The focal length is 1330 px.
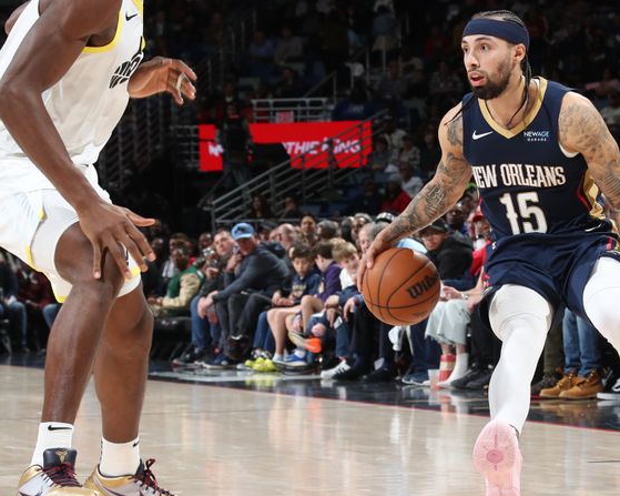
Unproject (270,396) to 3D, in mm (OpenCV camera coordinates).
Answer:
(-275, 1026, 9210)

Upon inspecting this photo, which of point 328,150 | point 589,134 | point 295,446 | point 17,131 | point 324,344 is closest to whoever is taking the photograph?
point 17,131

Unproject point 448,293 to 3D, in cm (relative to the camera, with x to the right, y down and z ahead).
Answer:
(100, 33, 958)

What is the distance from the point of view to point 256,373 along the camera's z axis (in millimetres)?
11585

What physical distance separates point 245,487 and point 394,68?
15355 millimetres

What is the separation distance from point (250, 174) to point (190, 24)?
4.47 m

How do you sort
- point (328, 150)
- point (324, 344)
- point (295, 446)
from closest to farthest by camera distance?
point (295, 446)
point (324, 344)
point (328, 150)

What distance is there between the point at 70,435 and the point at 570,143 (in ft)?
6.82

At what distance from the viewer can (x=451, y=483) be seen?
17.0ft

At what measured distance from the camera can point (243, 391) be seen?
32.0ft

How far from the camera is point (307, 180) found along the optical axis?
18531 millimetres

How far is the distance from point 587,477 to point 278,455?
144cm

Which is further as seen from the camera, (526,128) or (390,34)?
(390,34)

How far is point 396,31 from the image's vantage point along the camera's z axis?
21.0 metres

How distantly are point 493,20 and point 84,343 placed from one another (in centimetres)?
202

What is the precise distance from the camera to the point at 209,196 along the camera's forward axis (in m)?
18.3

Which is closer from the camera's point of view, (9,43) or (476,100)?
(9,43)

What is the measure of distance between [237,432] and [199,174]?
1285cm

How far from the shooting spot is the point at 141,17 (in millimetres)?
4147

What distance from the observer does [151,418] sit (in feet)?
25.3

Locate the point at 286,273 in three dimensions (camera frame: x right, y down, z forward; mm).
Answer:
(-216, 236, 12326)

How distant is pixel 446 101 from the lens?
18.6 m
